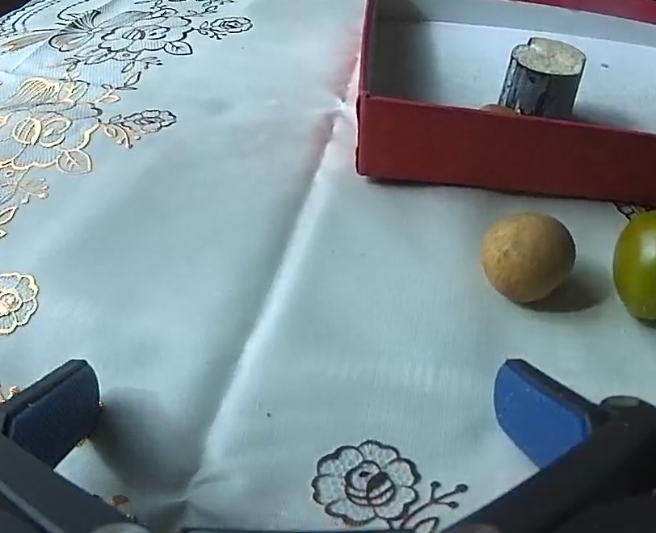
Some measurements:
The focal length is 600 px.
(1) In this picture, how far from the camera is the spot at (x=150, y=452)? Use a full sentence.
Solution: From the lens, the spot at (x=150, y=452) is about 14.0 centimeters away.
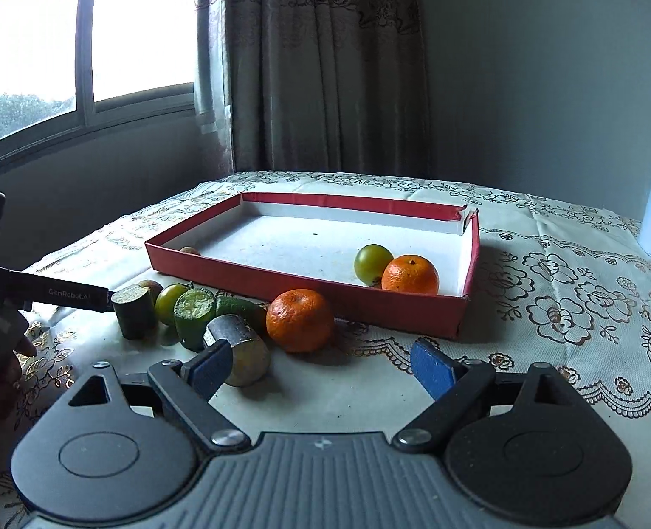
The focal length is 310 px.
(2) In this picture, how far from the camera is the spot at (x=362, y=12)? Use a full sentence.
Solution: From the lens, the spot at (x=362, y=12) is about 89.3 centimeters away.
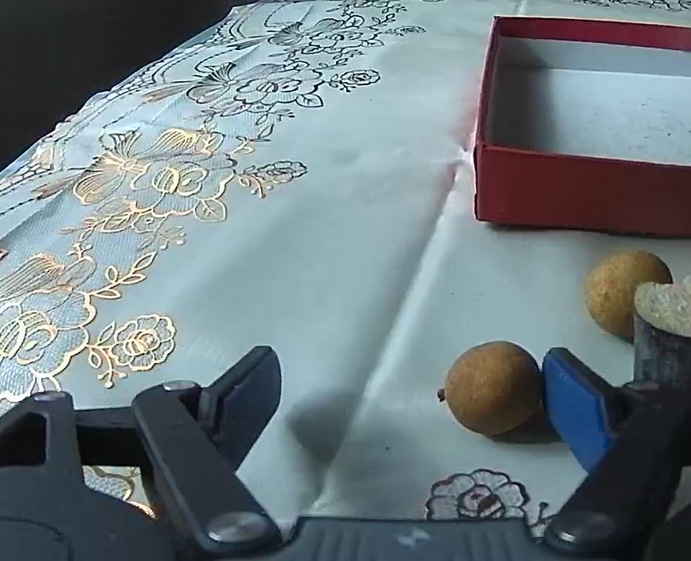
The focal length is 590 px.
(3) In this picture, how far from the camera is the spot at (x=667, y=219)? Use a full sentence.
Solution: From the lens, the spot at (x=667, y=219) is about 20.4 centimeters away.
